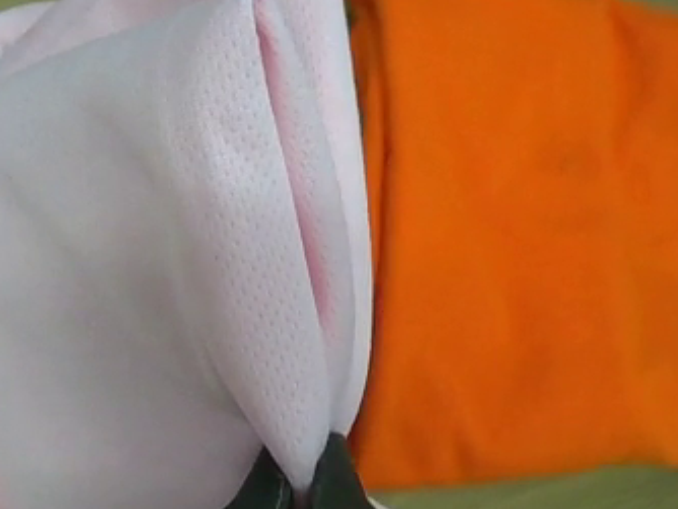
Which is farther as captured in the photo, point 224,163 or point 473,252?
point 473,252

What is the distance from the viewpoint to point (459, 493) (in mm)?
292

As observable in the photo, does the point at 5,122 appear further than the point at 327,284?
Yes

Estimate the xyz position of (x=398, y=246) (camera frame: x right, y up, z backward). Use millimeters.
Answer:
(19, 2, -256)

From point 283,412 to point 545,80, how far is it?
0.227 m

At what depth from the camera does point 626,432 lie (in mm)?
296

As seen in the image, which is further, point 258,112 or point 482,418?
point 482,418

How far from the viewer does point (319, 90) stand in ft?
0.438

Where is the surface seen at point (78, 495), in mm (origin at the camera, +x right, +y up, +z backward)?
(-55, -51, -162)

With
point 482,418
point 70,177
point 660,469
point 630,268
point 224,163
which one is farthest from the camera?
point 660,469

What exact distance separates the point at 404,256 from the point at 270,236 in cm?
14.1

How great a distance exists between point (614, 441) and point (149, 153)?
9.08 inches

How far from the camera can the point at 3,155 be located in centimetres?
15.8

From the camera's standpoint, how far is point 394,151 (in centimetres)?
26.1

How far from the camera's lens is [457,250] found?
271 millimetres

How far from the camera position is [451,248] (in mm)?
269

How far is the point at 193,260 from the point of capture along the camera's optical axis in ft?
0.400

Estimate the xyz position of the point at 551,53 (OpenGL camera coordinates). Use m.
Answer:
(0.081, 0.076, -0.314)

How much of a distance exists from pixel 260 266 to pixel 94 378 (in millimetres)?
57

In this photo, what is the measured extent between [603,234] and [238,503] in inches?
9.56

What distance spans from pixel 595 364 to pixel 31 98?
0.223 metres

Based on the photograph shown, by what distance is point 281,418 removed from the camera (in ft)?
0.387

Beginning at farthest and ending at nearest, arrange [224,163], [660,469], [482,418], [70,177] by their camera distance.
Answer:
[660,469] > [482,418] > [70,177] > [224,163]
